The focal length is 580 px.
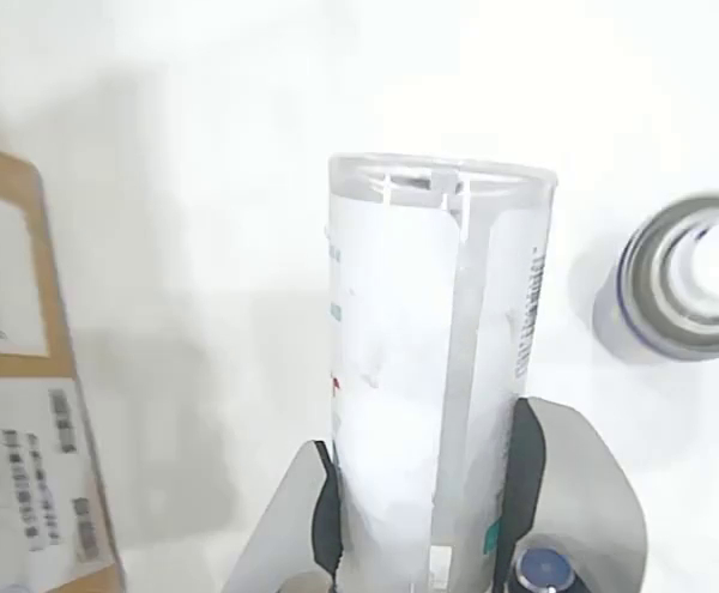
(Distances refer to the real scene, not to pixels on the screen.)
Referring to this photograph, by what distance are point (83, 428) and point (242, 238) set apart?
12.3 centimetres

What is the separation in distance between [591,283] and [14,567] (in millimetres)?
272

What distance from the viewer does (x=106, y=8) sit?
32.5cm

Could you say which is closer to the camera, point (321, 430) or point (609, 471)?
point (609, 471)

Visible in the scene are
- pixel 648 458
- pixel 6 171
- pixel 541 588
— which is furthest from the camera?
pixel 6 171

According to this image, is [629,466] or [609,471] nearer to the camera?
[609,471]

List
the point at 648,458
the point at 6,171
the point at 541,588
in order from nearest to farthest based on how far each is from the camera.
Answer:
the point at 541,588 < the point at 648,458 < the point at 6,171

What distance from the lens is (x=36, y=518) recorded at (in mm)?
264

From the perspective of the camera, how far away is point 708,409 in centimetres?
21.8

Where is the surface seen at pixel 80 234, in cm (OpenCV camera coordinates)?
(-13.9, -2.8, 32.1)

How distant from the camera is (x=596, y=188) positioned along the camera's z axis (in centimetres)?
24.2

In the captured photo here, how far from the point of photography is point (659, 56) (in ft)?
0.78

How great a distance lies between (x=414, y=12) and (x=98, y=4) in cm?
16.0

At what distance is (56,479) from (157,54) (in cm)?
20.7

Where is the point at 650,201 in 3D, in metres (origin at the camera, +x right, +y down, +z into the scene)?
(0.118, -0.039, 0.234)

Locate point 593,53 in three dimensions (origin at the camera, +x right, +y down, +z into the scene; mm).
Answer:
(96, -100, 248)

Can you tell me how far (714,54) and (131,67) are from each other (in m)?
0.27

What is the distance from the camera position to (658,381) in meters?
0.23

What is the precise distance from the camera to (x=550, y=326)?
24.4 cm

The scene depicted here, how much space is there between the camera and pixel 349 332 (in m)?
0.10

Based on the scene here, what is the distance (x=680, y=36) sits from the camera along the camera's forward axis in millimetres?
237

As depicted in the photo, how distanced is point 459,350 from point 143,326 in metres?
0.25

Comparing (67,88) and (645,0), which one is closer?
(645,0)
